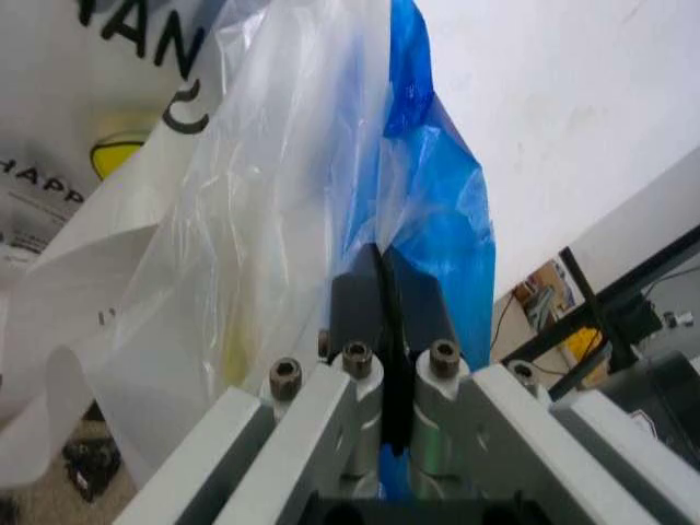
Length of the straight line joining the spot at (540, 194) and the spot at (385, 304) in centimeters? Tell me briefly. 40.4 centimeters
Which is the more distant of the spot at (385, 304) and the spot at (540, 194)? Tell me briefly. It would be the spot at (540, 194).
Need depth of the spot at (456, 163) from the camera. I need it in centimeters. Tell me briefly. 13.2 centimeters, roughly.
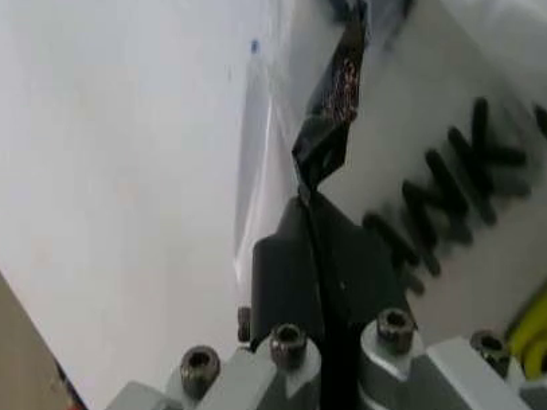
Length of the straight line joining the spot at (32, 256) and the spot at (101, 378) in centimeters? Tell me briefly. 17.4 centimeters
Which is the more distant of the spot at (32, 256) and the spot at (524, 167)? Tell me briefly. It would be the spot at (32, 256).
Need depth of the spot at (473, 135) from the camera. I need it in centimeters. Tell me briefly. 19.7 centimeters, roughly.
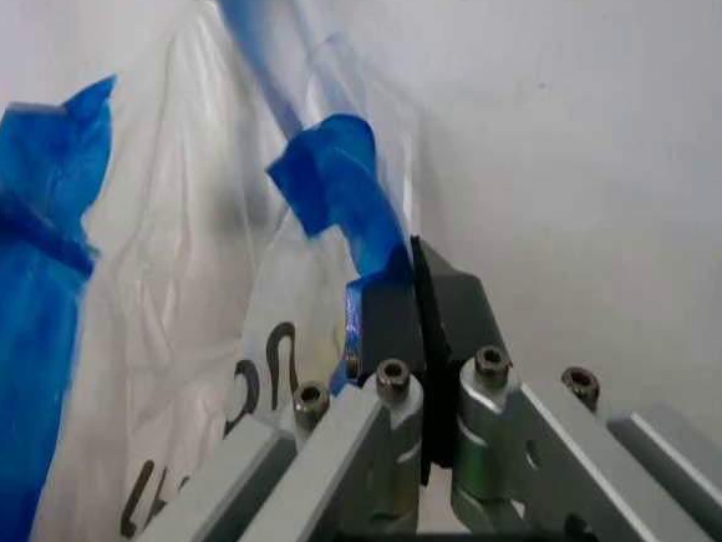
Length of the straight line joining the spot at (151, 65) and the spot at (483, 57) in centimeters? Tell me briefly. 35.9 centimeters
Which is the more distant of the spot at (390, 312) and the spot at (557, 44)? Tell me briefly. It would be the spot at (557, 44).
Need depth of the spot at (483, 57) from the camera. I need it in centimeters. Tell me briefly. 35.1 centimeters, roughly.
